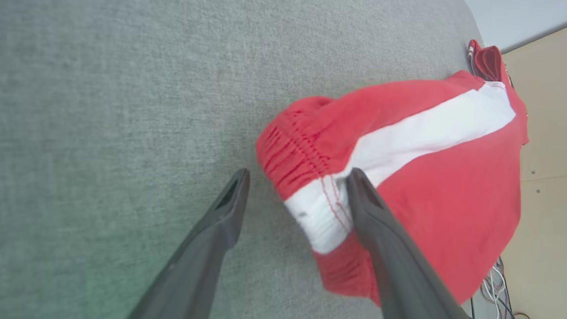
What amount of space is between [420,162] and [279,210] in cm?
8.5

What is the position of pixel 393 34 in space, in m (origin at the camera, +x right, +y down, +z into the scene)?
(0.107, -0.123, 0.234)

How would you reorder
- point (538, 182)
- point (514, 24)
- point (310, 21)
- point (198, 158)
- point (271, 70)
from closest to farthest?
point (198, 158) < point (271, 70) < point (310, 21) < point (514, 24) < point (538, 182)

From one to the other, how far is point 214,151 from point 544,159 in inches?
58.07

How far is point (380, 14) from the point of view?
9.00 inches

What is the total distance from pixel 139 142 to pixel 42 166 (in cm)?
3.1

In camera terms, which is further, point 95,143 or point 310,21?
point 310,21

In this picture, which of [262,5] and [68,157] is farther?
[262,5]

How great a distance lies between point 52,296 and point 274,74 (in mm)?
136

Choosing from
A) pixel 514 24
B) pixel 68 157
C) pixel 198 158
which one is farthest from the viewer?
pixel 514 24

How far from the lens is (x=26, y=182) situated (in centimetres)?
8.0

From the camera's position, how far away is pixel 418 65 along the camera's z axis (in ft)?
0.821

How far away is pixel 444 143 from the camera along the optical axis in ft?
0.465

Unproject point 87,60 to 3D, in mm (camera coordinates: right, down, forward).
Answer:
(-75, -38, 95)

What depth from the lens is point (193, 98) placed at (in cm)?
11.5

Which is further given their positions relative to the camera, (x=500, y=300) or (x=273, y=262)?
(x=500, y=300)

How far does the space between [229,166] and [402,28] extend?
0.808ft

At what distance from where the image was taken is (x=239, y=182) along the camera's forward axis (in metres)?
0.099

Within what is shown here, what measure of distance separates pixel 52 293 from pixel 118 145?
0.055 metres

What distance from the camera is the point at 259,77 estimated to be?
0.137m

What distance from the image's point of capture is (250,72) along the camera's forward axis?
13.4 centimetres

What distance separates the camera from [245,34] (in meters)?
0.137

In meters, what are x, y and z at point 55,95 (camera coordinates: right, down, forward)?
(-0.082, -0.023, 0.088)
